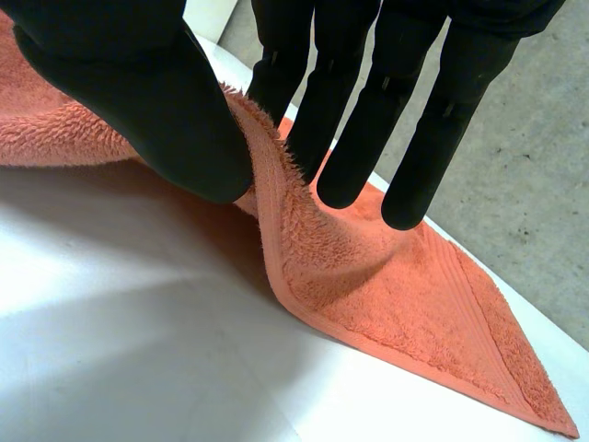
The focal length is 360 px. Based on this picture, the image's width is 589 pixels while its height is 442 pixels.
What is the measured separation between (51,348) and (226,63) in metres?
0.716

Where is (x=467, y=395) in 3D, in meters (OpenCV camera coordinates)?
(0.111, 0.111, 0.225)

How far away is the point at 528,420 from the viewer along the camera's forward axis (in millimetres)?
238

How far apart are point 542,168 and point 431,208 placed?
0.567 feet

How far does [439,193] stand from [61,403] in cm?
61.8

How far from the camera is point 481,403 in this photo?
0.747ft

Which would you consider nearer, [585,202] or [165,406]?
[165,406]

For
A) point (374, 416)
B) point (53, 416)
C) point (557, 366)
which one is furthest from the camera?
point (557, 366)

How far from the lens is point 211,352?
150 mm

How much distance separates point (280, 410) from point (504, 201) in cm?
55.4

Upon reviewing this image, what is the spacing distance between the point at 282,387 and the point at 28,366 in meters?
0.093

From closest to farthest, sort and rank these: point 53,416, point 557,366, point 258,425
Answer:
point 53,416 → point 258,425 → point 557,366

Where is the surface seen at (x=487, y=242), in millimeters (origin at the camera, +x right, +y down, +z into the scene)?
(318, 40, 585)

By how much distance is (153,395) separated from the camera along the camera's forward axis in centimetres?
12.4

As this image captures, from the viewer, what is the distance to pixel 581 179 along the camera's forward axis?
513 millimetres

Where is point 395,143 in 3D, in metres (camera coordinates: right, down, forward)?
(0.190, -0.137, 0.664)

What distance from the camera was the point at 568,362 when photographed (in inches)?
16.19

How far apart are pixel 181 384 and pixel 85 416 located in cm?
3.2

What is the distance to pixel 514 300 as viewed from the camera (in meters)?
0.513

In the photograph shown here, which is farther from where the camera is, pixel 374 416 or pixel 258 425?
pixel 374 416

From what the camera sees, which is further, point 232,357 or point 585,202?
point 585,202

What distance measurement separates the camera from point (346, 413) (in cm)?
16.2

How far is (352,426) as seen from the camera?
157 mm
